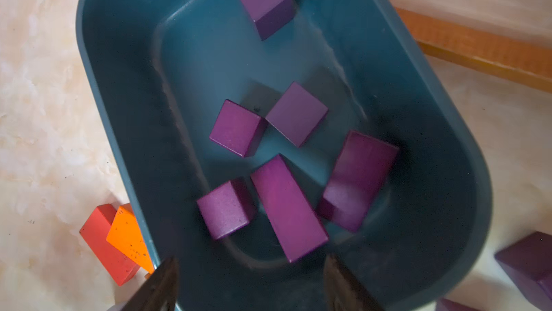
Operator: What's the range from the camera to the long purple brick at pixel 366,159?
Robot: About 14.3 centimetres
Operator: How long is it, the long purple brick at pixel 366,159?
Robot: About 5.7 centimetres
